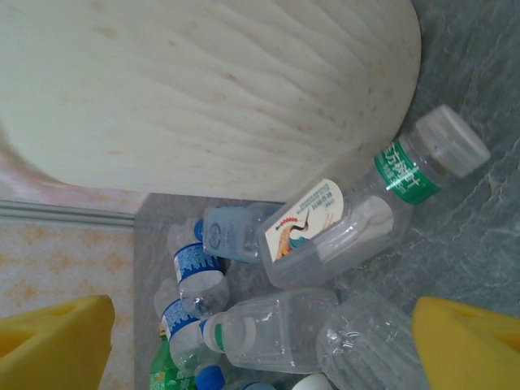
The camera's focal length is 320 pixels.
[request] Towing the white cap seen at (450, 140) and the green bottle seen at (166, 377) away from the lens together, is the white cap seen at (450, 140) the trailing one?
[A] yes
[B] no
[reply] A
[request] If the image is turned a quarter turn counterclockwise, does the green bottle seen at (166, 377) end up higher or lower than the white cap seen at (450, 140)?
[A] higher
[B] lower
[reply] B
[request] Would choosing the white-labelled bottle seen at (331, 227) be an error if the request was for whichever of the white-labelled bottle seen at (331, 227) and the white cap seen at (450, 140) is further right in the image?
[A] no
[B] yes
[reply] B
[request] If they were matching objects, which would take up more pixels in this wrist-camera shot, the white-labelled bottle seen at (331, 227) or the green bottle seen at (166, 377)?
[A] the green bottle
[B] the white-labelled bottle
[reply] B
